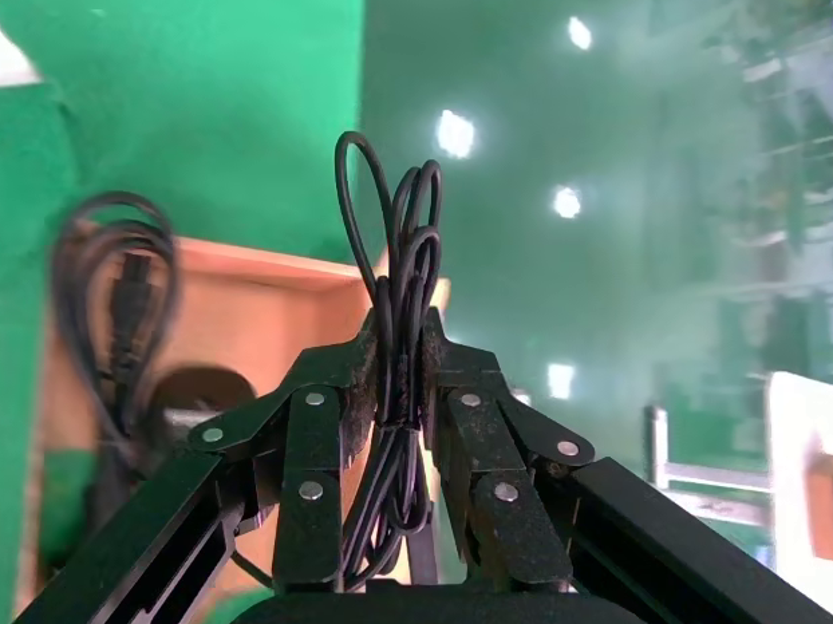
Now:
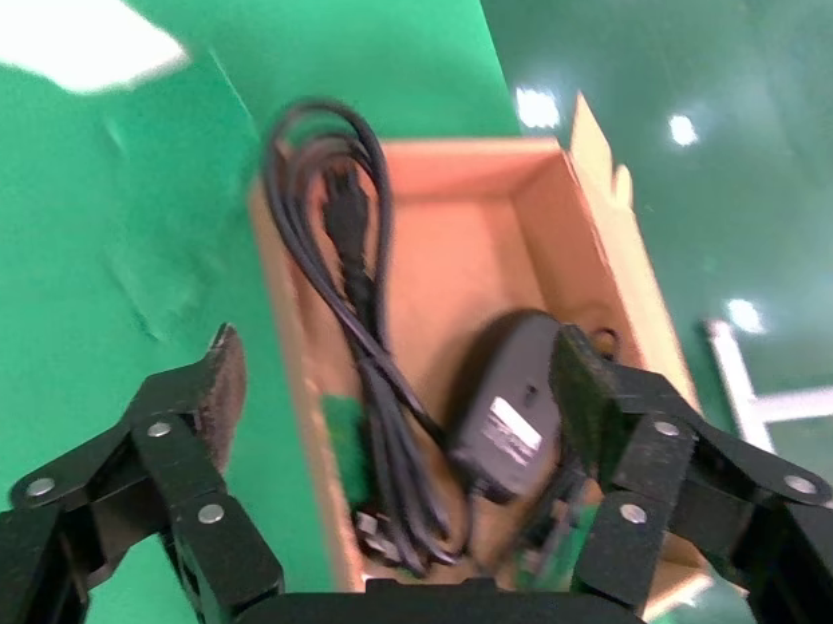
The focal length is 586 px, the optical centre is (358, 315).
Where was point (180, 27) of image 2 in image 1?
[31, 46]
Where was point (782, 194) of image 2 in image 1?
[621, 292]
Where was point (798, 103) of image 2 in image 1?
[660, 218]
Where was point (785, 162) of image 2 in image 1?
[632, 265]
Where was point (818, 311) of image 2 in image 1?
[614, 399]
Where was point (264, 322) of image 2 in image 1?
[27, 365]
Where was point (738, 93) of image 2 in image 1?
[617, 192]
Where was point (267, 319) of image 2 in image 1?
[30, 363]
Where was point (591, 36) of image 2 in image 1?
[513, 97]
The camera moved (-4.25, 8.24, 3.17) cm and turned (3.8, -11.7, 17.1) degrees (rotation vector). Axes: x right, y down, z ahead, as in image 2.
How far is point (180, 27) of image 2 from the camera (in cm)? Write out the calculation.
In image 1: (31, 46)
Lens distortion: small
Without the rotation = (31, 46) rotated by (-3.8, 11.7, -17.1) degrees = (127, 192)
Parallax in y = 192 - 27 = 165 px
Pixels from centre = 192 - 315 = -123 px
Depth = (focal length · move down - pixels from centre · move ahead) / parallax = (586 · 8.24 - (-123) · 3.17) / 165 = (4828.64 - (-389.91)) / 165 = 5218.55 / 165 = 31.6 cm
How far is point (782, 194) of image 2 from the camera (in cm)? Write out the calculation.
In image 1: (621, 292)
Lens distortion: small
Without the rotation = (621, 292) rotated by (-3.8, 11.7, -17.1) degrees = (762, 226)
Parallax in y = 226 - 194 = 32 px
Pixels from centre = 226 - 315 = -89 px
Depth = (focal length · move down - pixels from centre · move ahead) / parallax = (586 · 8.24 - (-89) · 3.17) / 32 = (4828.64 - (-282.13)) / 32 = 5110.77 / 32 = 159.7 cm
